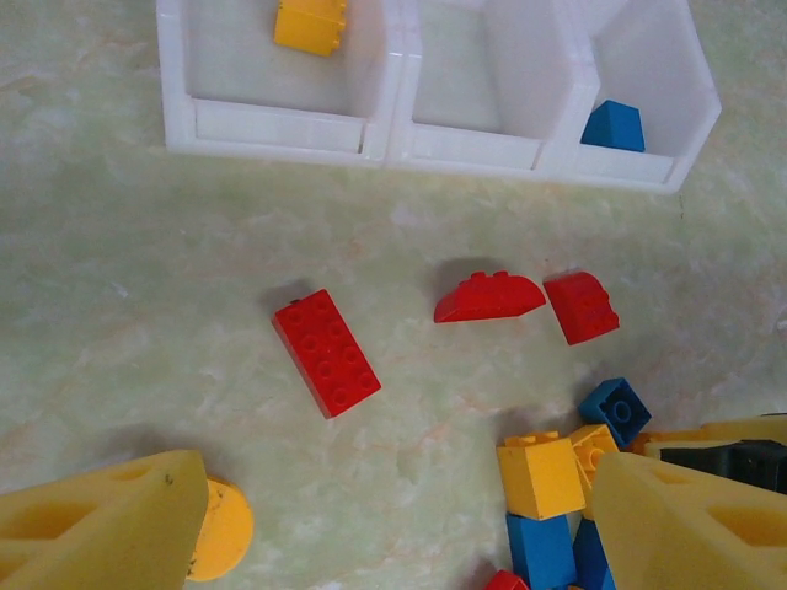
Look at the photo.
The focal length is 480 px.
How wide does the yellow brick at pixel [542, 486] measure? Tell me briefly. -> Probably around 4.2 cm.
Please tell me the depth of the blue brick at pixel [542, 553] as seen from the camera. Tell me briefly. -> Maybe 26.9 cm.
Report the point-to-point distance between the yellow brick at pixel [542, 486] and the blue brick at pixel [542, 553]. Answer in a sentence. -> I'd say 4.1 cm.
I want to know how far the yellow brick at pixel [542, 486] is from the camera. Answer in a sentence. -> It's 26.4 cm away.
